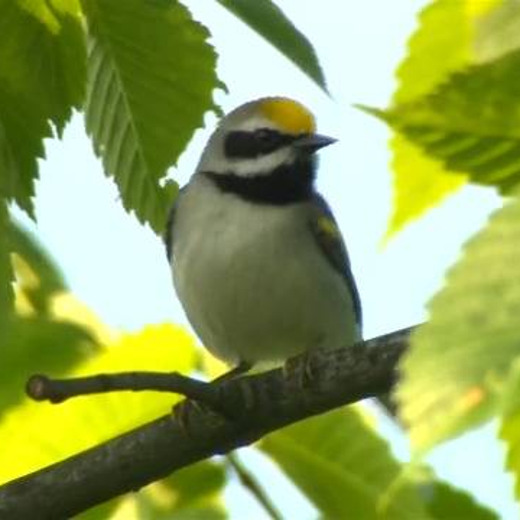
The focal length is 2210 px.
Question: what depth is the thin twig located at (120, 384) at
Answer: About 23.7 inches.

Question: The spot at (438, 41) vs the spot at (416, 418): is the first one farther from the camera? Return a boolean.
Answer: True

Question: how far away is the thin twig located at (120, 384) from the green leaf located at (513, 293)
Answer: About 7.5 inches.

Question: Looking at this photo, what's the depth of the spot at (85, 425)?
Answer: About 27.6 inches.

